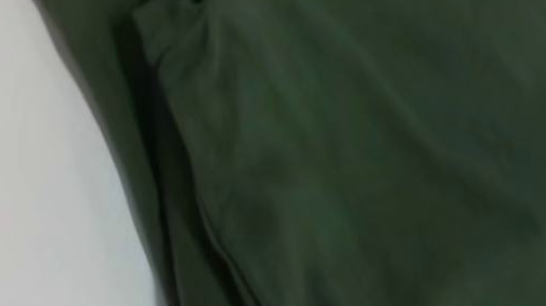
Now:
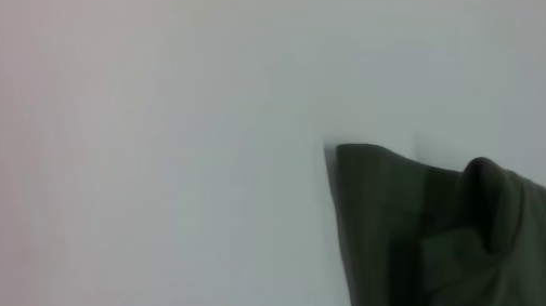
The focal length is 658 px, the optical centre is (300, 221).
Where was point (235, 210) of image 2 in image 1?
out of view
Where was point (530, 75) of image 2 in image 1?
out of view
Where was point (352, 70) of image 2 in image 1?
out of view
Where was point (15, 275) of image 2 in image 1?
out of view
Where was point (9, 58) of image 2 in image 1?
out of view
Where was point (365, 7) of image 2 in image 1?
out of view
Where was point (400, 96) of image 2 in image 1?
out of view
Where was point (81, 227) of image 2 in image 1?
out of view
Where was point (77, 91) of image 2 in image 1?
out of view
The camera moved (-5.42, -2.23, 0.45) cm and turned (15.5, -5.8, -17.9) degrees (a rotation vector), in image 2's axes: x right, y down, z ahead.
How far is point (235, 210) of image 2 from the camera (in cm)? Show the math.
In image 1: out of view, so can't triangulate
Depth ≈ 19.7 cm
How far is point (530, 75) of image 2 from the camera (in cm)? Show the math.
In image 1: out of view, so can't triangulate
Depth ≈ 29.3 cm
